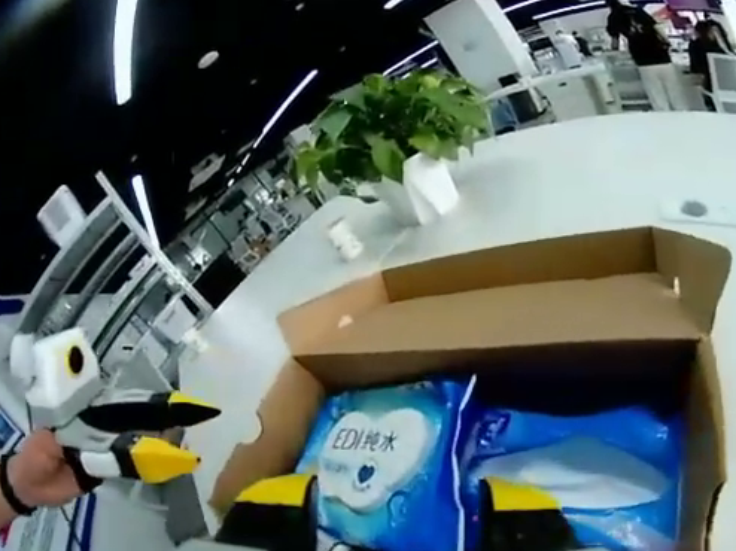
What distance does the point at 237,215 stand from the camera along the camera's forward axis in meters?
5.694

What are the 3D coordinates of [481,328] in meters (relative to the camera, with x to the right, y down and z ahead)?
(0.068, 0.030, 0.176)

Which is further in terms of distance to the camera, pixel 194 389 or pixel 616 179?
pixel 194 389

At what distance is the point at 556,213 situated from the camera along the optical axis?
0.366 m

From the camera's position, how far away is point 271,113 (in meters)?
5.074

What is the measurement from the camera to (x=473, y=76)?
163.01 inches

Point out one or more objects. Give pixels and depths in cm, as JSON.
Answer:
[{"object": "potted plant", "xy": [398, 136], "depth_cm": 47.6}]

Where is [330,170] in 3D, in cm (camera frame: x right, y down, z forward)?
(-6.8, -18.7, 53.1)

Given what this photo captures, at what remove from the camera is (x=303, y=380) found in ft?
0.861

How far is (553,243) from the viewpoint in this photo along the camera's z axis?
0.787 ft

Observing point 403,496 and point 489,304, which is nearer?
point 403,496

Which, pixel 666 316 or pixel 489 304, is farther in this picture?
pixel 489 304

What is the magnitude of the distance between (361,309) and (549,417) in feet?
0.797

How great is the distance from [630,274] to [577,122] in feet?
2.394

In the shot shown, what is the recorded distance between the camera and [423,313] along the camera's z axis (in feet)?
0.865

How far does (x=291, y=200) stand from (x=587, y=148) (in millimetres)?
5228

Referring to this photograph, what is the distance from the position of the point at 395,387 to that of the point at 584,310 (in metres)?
0.135

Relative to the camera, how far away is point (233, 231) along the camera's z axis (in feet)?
18.614
